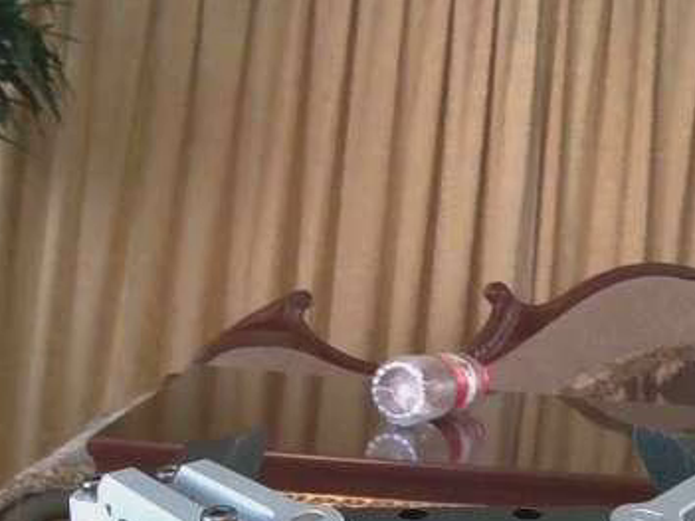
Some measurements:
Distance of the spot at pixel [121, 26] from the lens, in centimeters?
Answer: 270.4
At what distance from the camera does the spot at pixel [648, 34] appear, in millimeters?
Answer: 2804
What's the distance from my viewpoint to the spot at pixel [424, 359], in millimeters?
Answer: 723
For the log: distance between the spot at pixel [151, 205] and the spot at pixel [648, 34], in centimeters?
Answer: 189.6
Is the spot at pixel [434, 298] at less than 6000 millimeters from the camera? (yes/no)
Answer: Yes.
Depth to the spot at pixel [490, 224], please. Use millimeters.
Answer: 2711
